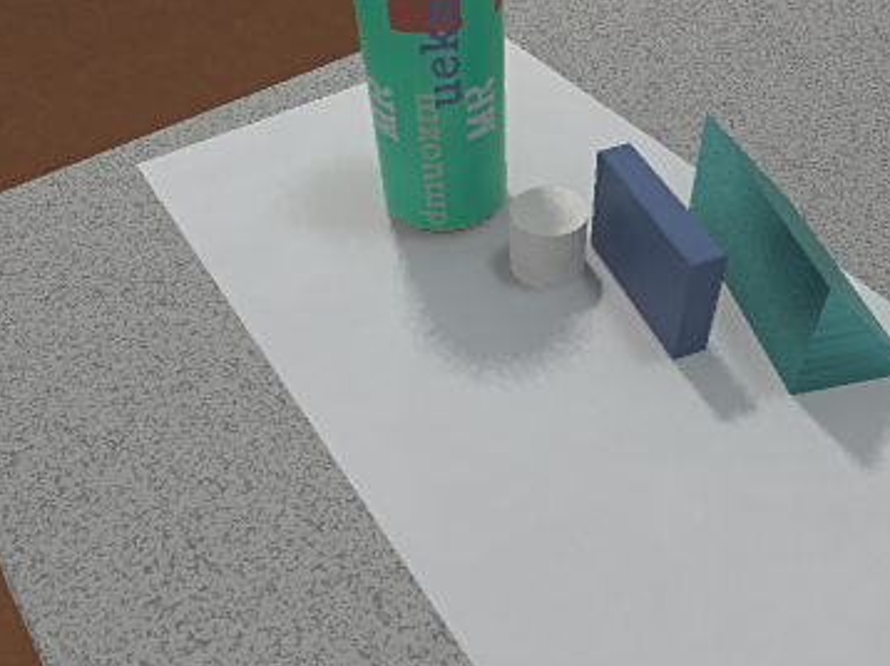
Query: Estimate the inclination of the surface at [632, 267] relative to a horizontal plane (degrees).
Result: 90
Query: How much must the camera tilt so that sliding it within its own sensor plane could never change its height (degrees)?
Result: 43
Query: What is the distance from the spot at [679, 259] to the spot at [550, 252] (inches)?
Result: 2.2
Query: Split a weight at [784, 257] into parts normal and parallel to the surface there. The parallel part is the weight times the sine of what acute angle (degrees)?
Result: 90
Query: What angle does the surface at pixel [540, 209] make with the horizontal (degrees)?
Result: 0
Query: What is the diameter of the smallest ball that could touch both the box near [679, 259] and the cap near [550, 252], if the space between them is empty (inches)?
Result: 0.2
